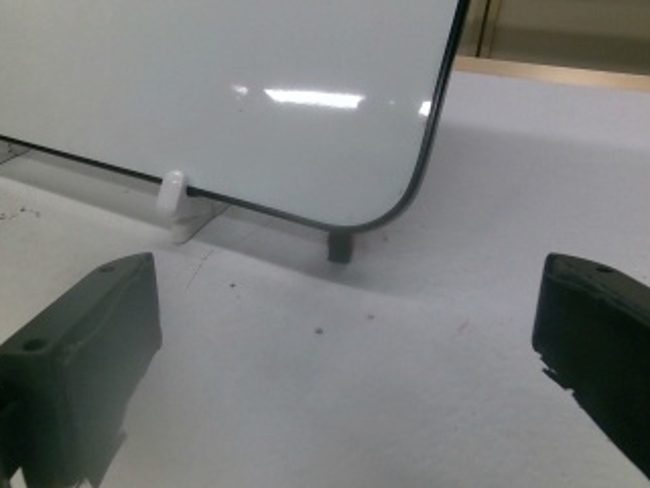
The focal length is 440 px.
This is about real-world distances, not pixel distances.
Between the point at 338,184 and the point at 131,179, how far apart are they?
148 mm

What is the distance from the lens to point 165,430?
0.483ft

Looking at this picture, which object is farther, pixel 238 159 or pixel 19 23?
pixel 19 23

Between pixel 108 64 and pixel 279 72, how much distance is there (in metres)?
0.101

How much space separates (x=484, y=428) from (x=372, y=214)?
0.086 meters

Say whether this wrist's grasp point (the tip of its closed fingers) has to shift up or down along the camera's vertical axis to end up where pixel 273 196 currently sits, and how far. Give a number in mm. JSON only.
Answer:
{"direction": "up", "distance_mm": 27}

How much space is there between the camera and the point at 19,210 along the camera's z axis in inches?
9.59

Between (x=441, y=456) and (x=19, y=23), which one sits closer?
(x=441, y=456)

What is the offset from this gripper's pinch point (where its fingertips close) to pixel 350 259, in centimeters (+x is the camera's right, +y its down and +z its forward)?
(0.8, 0.1, 9.2)

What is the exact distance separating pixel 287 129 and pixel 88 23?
0.453 ft

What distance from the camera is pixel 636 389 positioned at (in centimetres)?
7.4

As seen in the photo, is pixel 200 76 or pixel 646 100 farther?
pixel 646 100

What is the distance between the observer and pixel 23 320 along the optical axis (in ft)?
0.598

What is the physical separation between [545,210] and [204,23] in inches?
7.63

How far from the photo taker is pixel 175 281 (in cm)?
19.9

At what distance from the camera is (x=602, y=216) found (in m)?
0.228

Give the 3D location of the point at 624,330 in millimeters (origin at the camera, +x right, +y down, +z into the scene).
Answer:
(50, 14, 75)

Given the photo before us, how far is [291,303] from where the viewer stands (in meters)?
0.188

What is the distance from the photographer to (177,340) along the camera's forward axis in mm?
175

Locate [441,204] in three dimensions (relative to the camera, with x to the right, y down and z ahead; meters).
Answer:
(0.062, -0.021, 0.238)

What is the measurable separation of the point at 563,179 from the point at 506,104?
0.324 feet

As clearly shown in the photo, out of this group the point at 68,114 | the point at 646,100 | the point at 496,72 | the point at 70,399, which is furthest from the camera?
the point at 496,72

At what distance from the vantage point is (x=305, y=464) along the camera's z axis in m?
0.138

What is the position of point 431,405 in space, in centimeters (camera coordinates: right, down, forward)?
(3.6, 5.5, 15.3)

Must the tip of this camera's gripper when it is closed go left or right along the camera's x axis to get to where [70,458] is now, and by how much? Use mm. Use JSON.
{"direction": "left", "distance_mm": 41}

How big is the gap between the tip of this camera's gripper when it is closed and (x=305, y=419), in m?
0.065

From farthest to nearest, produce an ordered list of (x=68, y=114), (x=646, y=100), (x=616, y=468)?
(x=646, y=100), (x=68, y=114), (x=616, y=468)
